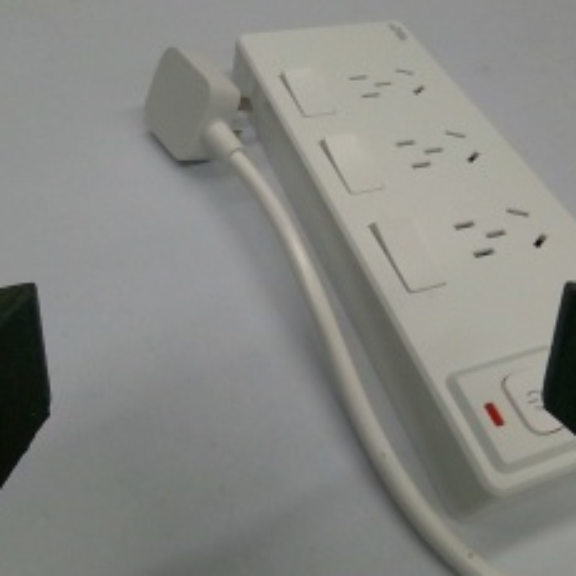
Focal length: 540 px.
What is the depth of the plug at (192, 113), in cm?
20.4
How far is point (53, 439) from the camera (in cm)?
15.8
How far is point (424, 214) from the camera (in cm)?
19.0
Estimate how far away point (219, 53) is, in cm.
27.6
